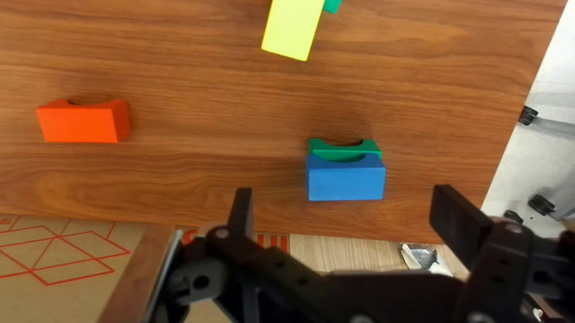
**Sorting the image centre and the orange block at pixel (81,124) by x ascending, which comes first, the object or the centre?
A: the centre
B: the object**
B

**Ranking the objects by how close they appear to the image's bottom edge, closest first, does the orange block at pixel (81,124) rank above the blue block at pixel (346,183)?
A: no
B: yes**
A

**If every pixel's x is replaced by image width minus x, does the orange block at pixel (81,124) then sit to the left or right of the green arch block at pixel (344,148)?
A: left
B: right**
B

